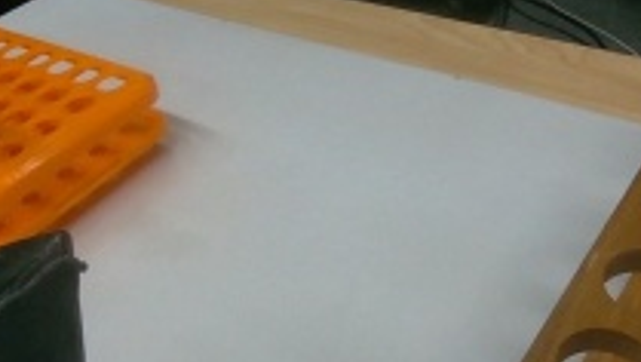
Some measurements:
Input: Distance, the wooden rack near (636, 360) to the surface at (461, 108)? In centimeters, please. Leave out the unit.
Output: 24.1
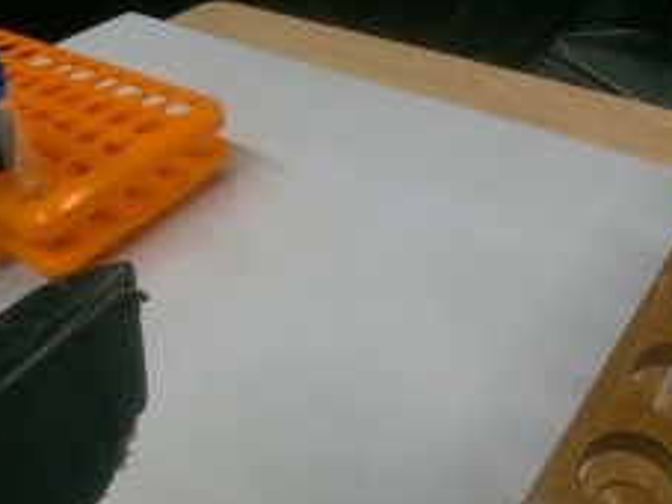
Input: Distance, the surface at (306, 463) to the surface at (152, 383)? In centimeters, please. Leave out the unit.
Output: 8.0
